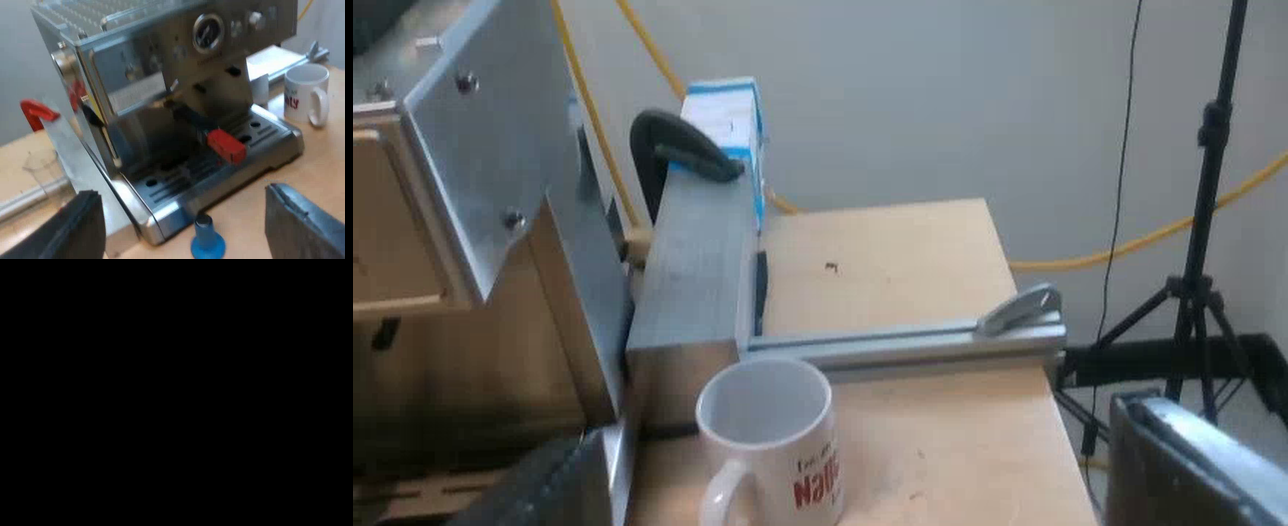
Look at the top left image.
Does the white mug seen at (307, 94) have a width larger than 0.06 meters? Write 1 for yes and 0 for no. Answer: 1
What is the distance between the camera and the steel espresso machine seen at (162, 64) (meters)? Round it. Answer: 0.38 meters.
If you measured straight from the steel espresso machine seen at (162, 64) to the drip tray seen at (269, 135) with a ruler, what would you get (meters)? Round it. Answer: 0.27 meters.
